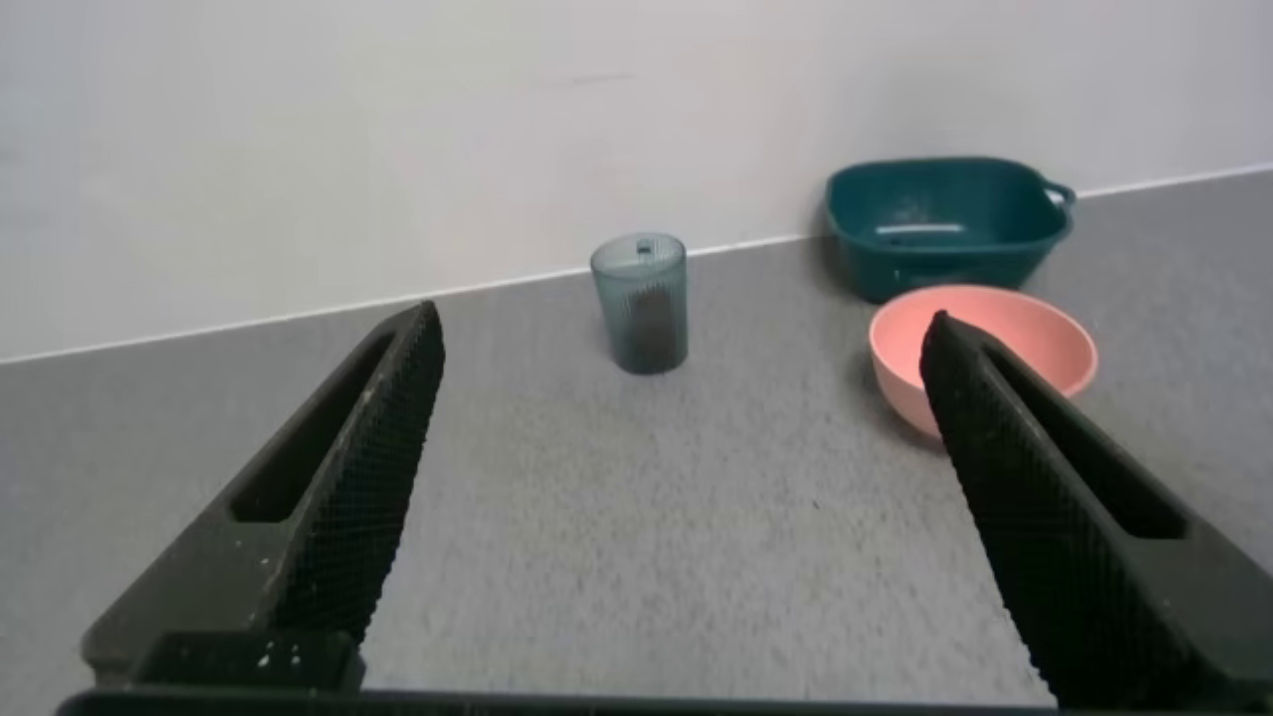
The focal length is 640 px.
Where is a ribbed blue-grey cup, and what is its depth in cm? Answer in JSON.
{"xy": [639, 305], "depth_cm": 55.2}
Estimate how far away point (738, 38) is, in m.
0.65
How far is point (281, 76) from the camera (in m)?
0.65
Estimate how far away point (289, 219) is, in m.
0.73
